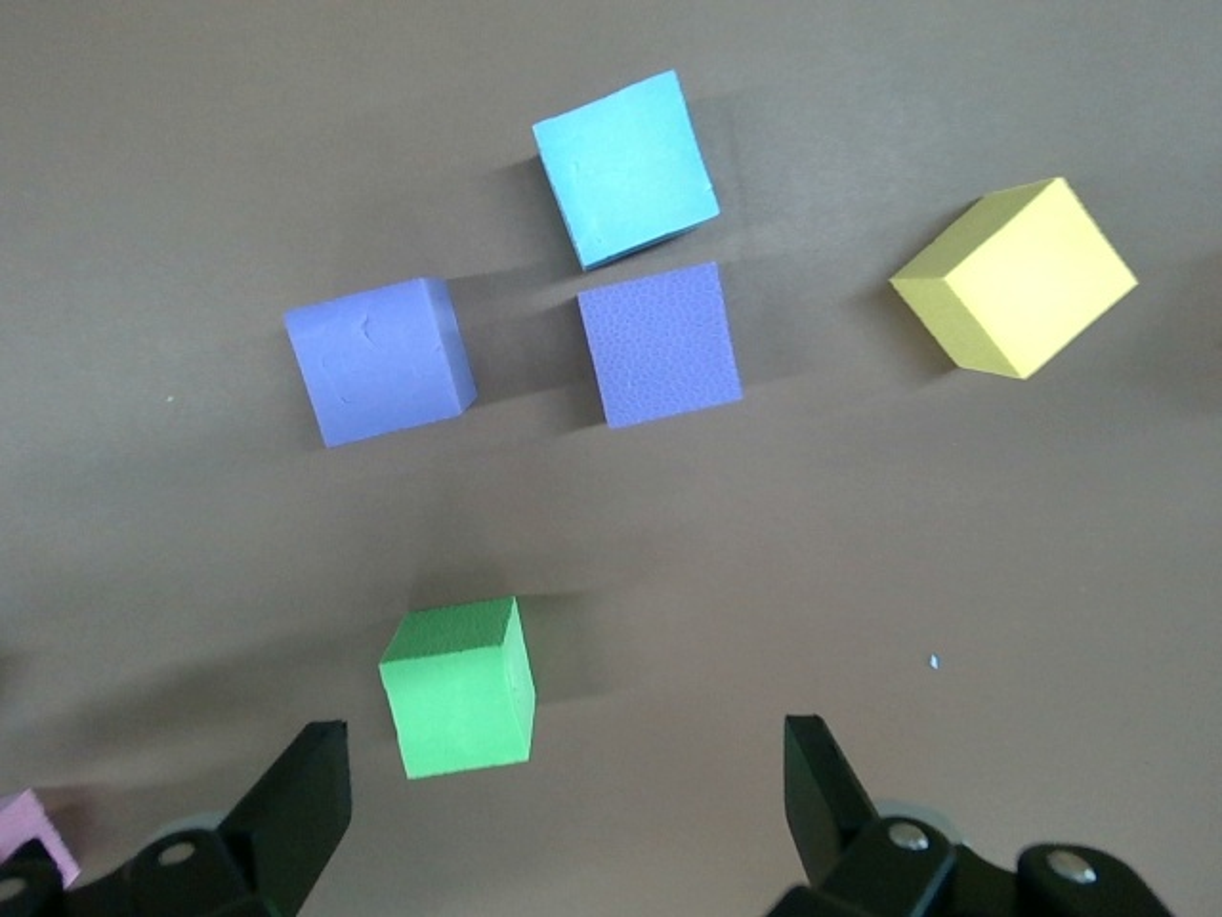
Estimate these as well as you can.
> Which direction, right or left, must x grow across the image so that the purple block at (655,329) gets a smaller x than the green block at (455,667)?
Left.
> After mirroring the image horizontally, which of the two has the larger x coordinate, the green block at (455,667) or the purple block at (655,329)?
The green block.
